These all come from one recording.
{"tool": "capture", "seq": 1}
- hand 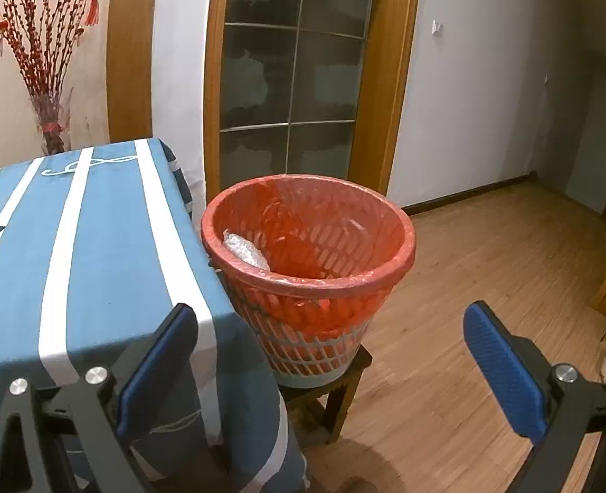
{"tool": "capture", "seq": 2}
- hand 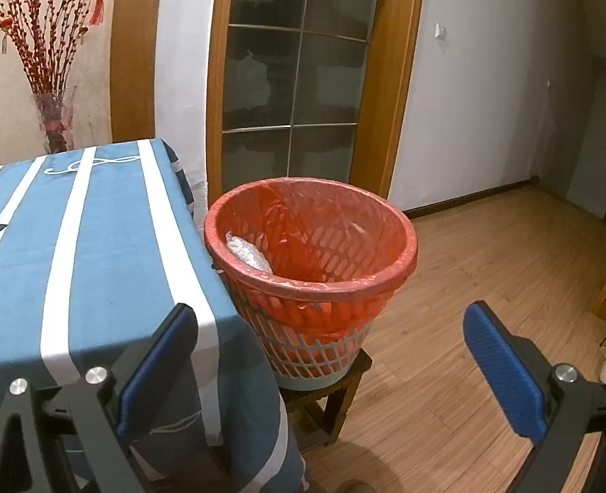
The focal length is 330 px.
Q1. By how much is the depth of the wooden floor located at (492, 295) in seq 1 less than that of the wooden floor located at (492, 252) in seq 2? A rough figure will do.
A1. 0.4m

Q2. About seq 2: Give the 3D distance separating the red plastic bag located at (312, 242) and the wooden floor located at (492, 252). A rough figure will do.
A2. 1.7m

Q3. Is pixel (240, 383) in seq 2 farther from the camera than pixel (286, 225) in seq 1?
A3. no

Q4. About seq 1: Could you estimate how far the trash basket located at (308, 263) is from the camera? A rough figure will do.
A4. 0.6m

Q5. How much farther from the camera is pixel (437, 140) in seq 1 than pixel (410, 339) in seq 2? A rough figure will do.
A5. 0.7m

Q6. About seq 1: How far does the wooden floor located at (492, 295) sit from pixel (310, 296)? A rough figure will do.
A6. 1.5m

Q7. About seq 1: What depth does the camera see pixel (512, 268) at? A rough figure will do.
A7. 1.6m

